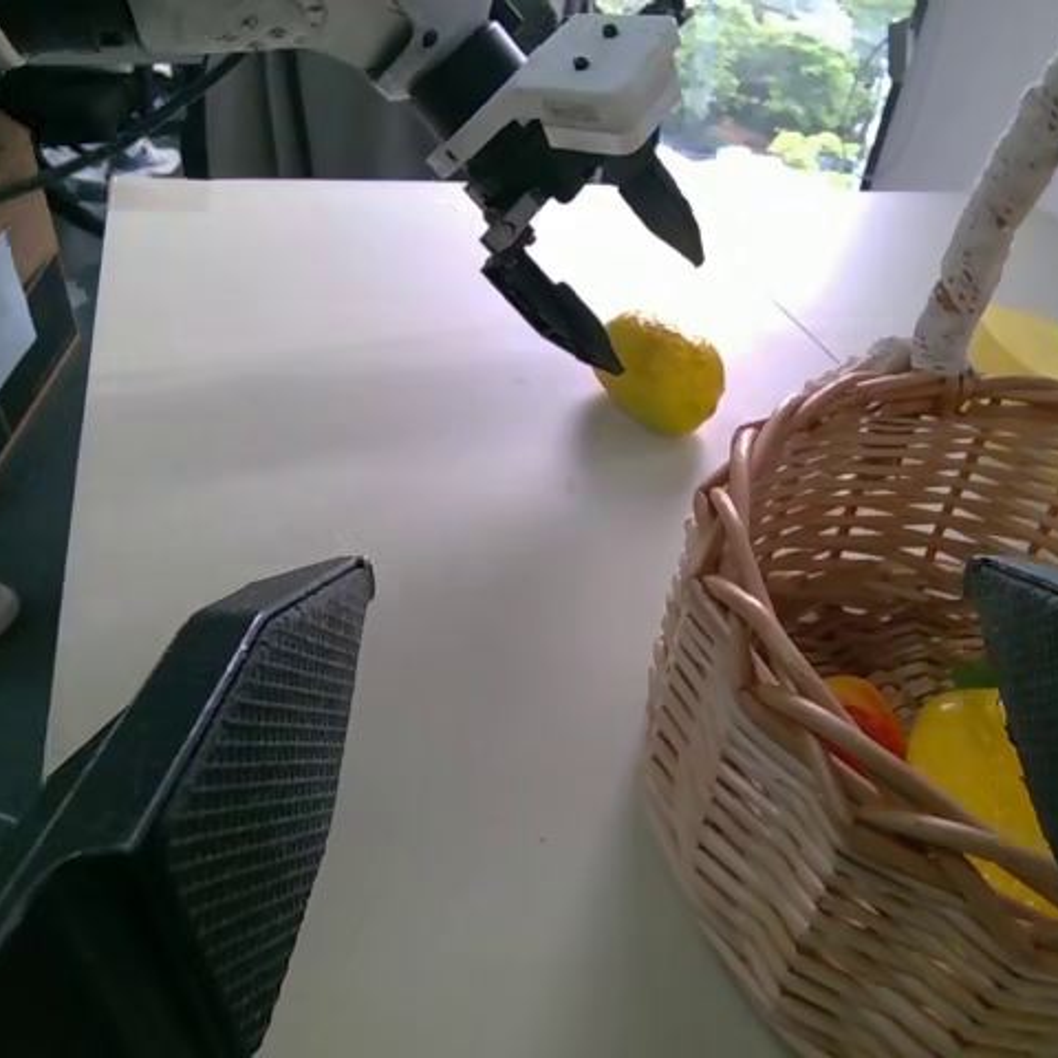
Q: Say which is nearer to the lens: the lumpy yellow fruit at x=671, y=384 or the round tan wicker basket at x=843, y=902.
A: The nearer one is the round tan wicker basket.
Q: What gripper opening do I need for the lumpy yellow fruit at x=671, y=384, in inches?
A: I'd say 1.9 in.
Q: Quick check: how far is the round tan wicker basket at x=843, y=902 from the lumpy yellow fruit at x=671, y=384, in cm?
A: ~27.3 cm
